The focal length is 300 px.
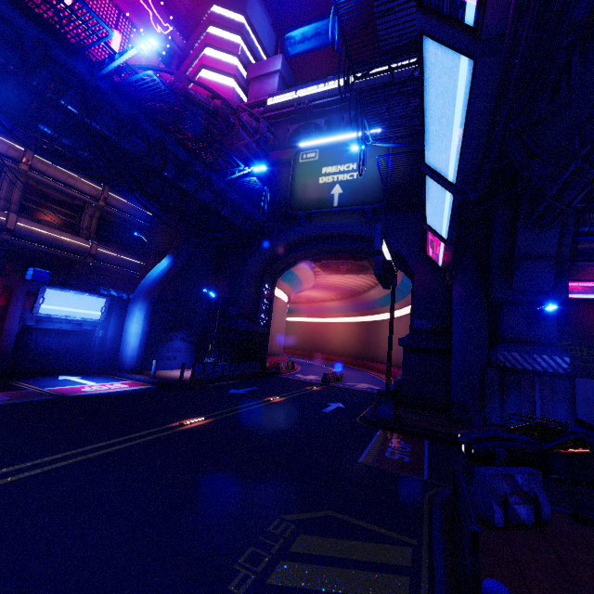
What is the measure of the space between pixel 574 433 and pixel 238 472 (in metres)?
8.89

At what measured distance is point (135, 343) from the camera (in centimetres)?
1886

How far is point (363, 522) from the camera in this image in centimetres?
563

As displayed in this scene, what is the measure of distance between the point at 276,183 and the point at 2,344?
66.4ft

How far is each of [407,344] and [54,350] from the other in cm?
2073

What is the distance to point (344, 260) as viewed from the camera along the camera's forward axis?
27.0m

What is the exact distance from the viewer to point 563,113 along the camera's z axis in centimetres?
904

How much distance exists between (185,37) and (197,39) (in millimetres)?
1729

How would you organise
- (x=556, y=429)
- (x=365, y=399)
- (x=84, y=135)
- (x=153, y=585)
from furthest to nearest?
1. (x=365, y=399)
2. (x=84, y=135)
3. (x=556, y=429)
4. (x=153, y=585)

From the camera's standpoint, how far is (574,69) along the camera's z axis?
848 centimetres

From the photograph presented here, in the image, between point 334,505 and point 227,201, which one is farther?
point 227,201

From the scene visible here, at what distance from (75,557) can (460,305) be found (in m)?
16.9

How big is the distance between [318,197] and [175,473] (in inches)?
782

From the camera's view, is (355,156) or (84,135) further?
(355,156)

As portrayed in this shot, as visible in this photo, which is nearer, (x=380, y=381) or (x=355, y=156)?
(x=355, y=156)

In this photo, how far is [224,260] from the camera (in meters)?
25.7

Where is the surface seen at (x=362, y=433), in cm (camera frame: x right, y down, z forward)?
(253, 529, 1148)

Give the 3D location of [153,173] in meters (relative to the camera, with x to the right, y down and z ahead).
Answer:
(-7.91, -6.83, 16.38)

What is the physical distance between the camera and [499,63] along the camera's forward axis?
210 inches

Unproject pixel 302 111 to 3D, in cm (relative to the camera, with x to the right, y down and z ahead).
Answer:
(48, -1740, 2791)

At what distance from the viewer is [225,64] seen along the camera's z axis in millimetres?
29844

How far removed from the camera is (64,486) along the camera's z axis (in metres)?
5.76

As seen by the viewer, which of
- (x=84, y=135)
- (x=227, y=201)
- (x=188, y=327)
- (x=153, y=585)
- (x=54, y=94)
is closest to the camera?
(x=153, y=585)
